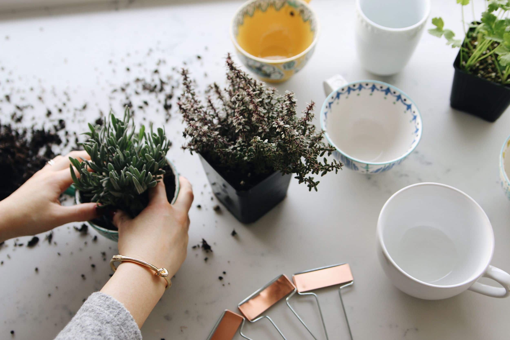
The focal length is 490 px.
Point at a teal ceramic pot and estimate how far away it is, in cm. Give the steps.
Position in the image: (116, 233)
Edges: (92, 227), (178, 178)
Apparent size = sqrt((178 - 92)**2 + (227 - 178)**2) = 99 px
Physical size ~ 10.1 cm
Depth = focal length * physical size / apparent size = 490 * 10.1 / 99 = 50.0 cm
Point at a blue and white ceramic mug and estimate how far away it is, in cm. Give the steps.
Position in the image: (369, 124)
Edges: (324, 90), (412, 151)
Apparent size = sqrt((412 - 324)**2 + (151 - 90)**2) = 107 px
Physical size ~ 13.1 cm
Depth = focal length * physical size / apparent size = 490 * 13.1 / 107 = 60.0 cm
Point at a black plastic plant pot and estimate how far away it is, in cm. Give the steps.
Position in the image: (250, 196)
Edges: (212, 188), (282, 198)
Apparent size = sqrt((282 - 212)**2 + (198 - 188)**2) = 71 px
Physical size ~ 7.7 cm
Depth = focal length * physical size / apparent size = 490 * 7.7 / 71 = 53.1 cm
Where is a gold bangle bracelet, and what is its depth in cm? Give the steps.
Position in the image: (144, 263)
Edges: (112, 257), (171, 281)
Apparent size = sqrt((171 - 112)**2 + (281 - 257)**2) = 64 px
Physical size ~ 6.0 cm
Depth = focal length * physical size / apparent size = 490 * 6.0 / 64 = 45.9 cm
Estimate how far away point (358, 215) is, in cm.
58.2
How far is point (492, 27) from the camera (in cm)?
53.0
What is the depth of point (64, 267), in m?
0.558
